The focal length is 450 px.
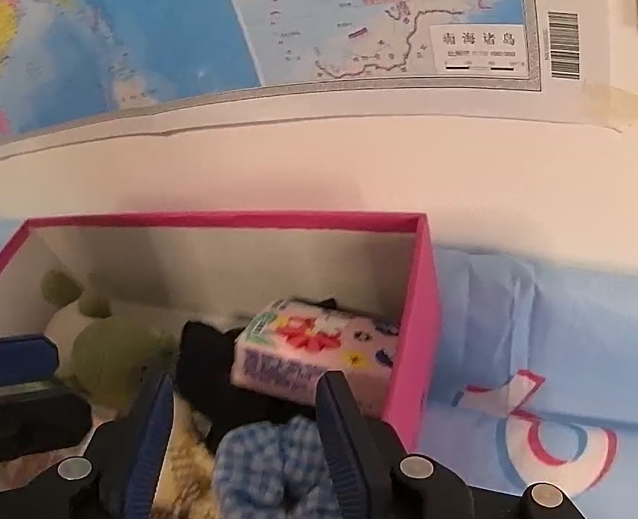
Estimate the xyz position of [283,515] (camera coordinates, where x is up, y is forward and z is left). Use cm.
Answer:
(-9.3, 14.4, 1.0)

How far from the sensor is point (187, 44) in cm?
20.7

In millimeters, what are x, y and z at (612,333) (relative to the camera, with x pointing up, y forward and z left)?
(-35, 189, -151)

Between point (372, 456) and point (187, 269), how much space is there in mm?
200

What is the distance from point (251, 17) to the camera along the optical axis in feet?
0.613

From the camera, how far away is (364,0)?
0.165 meters

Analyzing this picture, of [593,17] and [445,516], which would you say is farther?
[593,17]

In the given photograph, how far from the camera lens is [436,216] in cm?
23.0

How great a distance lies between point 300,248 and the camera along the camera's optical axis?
0.219 metres

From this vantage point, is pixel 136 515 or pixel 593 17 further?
pixel 593 17

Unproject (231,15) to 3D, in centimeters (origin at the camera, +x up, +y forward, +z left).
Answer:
(11.7, 18.8, 3.8)

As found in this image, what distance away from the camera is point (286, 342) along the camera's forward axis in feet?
0.597

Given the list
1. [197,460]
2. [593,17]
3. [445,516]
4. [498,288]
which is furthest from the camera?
[498,288]

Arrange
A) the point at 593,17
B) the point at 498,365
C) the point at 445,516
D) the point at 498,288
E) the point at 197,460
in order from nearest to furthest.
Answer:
the point at 445,516 → the point at 593,17 → the point at 197,460 → the point at 498,288 → the point at 498,365

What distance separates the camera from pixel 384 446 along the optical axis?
0.091 meters

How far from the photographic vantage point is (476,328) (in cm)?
22.6

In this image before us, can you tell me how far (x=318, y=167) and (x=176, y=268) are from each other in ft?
0.349

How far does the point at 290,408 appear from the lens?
0.181m

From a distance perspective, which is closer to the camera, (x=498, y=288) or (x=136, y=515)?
(x=136, y=515)

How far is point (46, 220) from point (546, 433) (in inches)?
13.45

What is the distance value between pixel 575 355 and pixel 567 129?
0.374 feet

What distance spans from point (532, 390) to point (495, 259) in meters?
0.078

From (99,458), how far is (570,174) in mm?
207
